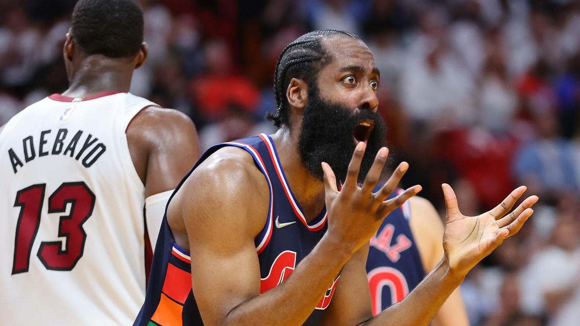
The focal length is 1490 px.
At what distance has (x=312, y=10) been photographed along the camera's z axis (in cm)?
1989

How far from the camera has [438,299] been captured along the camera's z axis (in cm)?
558

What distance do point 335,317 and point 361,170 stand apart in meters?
0.62

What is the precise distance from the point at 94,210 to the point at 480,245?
1889 millimetres

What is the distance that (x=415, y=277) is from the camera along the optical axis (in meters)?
8.49

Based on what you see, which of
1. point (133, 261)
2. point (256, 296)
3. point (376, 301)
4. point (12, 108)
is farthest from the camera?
point (12, 108)

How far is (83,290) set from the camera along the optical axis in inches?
251

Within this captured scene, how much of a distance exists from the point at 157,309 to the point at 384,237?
300 centimetres

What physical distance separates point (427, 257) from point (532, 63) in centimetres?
1260

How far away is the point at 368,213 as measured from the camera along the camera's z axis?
4.80 metres

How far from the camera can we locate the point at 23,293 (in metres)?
6.50

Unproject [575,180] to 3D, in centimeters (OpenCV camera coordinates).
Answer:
(348, 21, 1819)

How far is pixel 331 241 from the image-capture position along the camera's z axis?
16.0 ft

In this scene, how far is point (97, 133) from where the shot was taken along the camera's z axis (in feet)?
21.6

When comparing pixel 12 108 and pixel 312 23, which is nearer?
pixel 12 108

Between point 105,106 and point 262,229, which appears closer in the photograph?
point 262,229

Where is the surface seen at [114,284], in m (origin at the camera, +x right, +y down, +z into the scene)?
(-0.75, 0.52, 6.36)

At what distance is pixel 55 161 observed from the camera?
6551 millimetres

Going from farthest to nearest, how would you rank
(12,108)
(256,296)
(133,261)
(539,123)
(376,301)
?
(539,123), (12,108), (376,301), (133,261), (256,296)

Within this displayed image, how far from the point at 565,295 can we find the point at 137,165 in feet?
29.4

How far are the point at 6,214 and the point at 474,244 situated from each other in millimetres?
2293

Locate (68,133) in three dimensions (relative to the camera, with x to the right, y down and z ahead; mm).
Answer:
(-982, -130, 6613)

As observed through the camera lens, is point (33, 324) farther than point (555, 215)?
No
